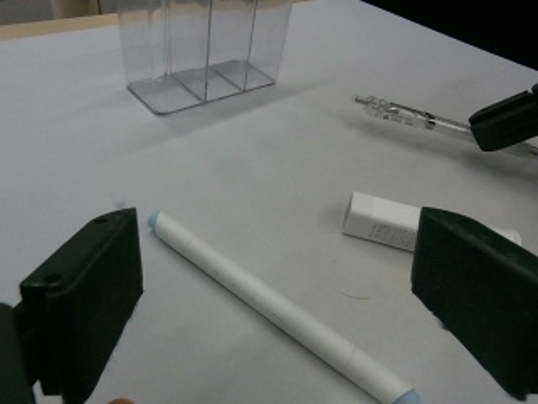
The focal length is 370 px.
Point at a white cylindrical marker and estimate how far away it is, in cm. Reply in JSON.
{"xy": [363, 371], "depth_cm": 14.6}
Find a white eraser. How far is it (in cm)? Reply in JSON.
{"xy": [380, 221], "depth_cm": 19.9}
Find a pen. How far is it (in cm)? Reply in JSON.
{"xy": [385, 110], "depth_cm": 30.1}
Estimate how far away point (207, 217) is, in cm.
21.0
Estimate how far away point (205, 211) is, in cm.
21.4
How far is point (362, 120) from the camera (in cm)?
31.5
